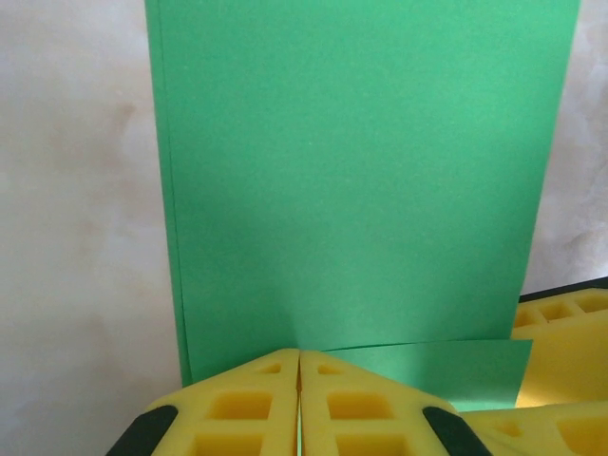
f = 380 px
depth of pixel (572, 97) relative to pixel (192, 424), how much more roughly 6.9 cm
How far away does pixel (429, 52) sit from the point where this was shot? roughly 8.0 cm
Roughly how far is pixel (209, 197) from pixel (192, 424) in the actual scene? roughly 3.9 cm
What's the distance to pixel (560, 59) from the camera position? roughly 8.8 cm
